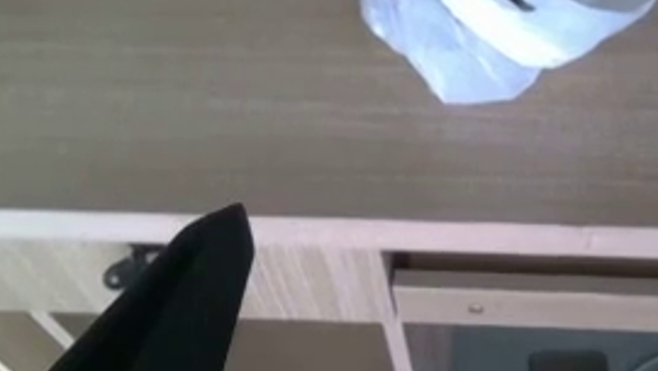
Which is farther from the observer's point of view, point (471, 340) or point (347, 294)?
point (471, 340)

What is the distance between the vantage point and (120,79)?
1.737 feet

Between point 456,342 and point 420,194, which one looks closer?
point 420,194

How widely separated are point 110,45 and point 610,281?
356 millimetres

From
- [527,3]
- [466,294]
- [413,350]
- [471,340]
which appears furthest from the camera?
[471,340]

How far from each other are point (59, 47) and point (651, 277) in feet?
1.348

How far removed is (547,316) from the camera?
0.529 m

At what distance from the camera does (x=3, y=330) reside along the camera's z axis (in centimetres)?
66.1

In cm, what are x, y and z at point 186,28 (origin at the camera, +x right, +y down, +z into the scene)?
(-8.8, -10.0, 55.2)

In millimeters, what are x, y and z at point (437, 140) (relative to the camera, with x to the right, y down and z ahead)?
(64, -26, 464)

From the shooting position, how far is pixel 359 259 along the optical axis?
1.625ft

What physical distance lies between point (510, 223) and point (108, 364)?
34.6cm

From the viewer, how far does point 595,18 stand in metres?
0.403

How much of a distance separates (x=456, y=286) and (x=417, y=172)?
0.100 meters

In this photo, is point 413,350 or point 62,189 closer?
point 62,189

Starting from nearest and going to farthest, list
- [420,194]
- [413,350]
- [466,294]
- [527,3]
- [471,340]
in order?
[527,3] → [420,194] → [466,294] → [413,350] → [471,340]

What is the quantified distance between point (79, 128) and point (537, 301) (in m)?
0.302

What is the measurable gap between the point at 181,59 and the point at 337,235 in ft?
0.549

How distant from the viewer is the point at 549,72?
490mm

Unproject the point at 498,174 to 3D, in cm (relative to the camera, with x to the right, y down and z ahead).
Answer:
(9.6, -0.6, 44.3)

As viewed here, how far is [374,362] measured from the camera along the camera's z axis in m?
1.027

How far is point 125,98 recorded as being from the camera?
518 mm

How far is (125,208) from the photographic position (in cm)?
46.5
